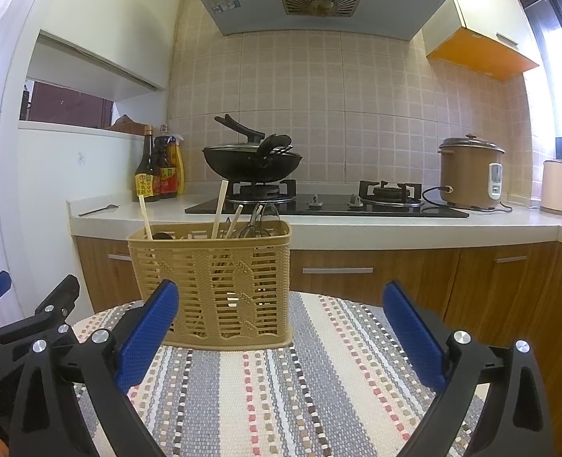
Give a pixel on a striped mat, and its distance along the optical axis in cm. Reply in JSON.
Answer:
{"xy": [284, 391], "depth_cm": 21.9}

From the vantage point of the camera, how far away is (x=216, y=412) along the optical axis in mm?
189

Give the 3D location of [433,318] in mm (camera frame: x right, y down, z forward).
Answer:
(55, 34, 76)

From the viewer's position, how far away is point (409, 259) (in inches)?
19.11

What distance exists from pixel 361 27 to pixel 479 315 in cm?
120.6

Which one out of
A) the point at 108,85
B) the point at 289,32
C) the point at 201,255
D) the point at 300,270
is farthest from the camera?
the point at 289,32

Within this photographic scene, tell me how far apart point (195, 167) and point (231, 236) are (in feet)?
2.841

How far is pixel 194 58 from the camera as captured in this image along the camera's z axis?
3.101 ft

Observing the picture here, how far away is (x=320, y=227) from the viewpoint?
471 mm

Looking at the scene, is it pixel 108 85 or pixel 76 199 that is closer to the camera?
pixel 76 199

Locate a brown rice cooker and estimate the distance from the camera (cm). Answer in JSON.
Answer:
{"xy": [470, 174], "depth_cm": 67.2}

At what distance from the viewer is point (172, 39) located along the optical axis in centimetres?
89.9

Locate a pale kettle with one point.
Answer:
[554,186]

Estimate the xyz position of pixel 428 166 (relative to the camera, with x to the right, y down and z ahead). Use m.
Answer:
(0.672, -0.275, 0.984)

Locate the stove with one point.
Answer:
(325,205)

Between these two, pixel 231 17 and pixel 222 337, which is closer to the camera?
pixel 222 337

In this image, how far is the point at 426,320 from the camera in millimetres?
76

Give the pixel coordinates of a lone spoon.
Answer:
(97,210)

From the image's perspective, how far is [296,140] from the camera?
1.009m

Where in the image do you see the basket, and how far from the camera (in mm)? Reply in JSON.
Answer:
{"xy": [212, 285], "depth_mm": 260}

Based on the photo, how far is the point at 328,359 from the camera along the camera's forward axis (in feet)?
0.867

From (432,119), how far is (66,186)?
4.644ft

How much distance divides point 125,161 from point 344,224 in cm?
78.5
